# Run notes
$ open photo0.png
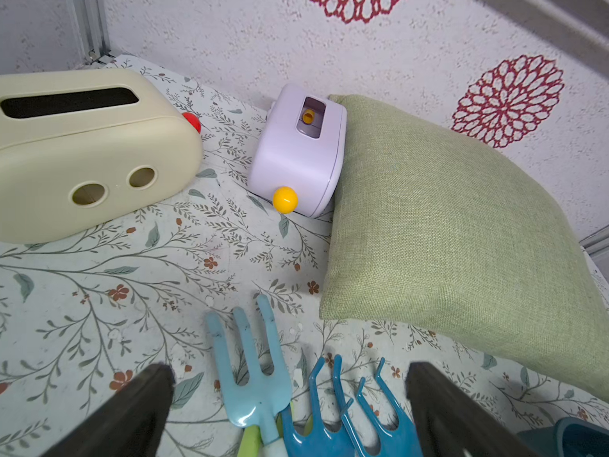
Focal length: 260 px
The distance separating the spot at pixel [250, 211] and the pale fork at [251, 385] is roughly 7.8 in.
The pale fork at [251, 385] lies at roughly 8.8 in from the camera.
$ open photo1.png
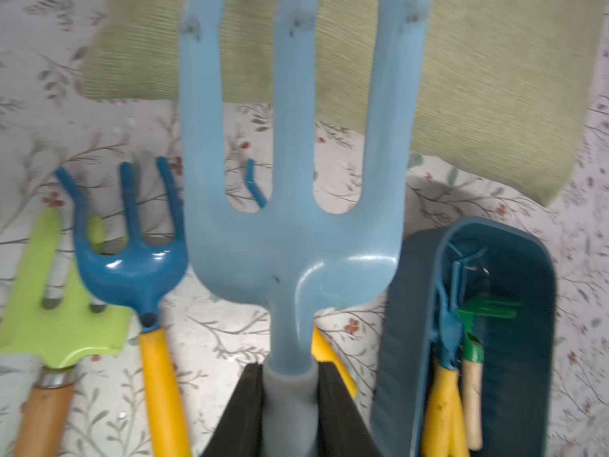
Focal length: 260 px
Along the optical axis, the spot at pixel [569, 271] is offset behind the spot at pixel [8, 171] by 8.1 in.
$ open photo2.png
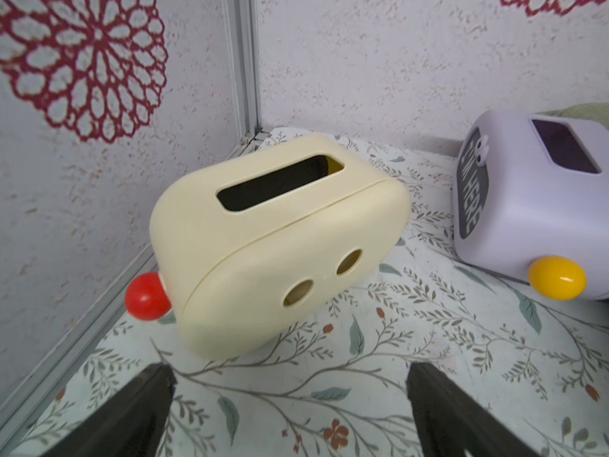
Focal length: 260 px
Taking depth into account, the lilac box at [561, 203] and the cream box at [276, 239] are 7.9 in apart.
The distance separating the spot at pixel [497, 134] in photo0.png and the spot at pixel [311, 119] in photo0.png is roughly 16.2 in.
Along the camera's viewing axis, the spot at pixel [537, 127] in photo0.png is 20.0 in out.
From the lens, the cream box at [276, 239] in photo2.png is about 5.5 in away.
